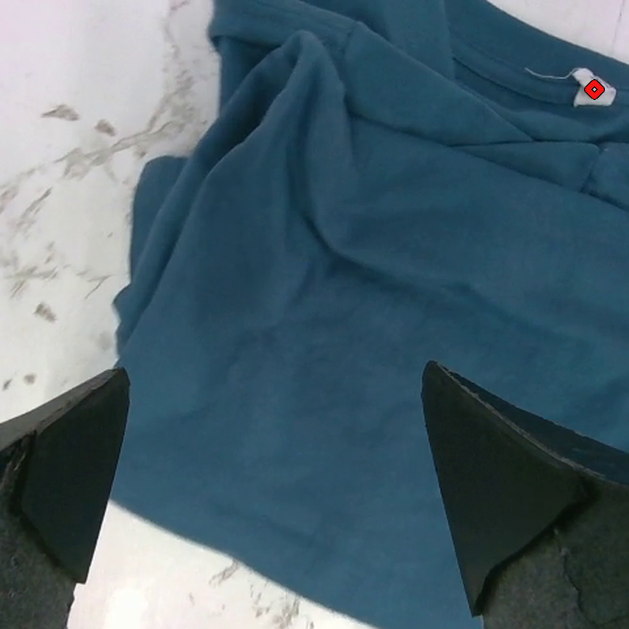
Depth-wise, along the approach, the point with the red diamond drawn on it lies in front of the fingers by 0.12 m.
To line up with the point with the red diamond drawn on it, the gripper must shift right.
